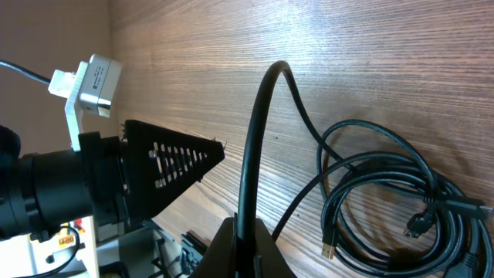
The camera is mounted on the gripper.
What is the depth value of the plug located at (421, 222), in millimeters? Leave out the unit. 212
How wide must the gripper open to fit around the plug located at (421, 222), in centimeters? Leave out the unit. 1.6
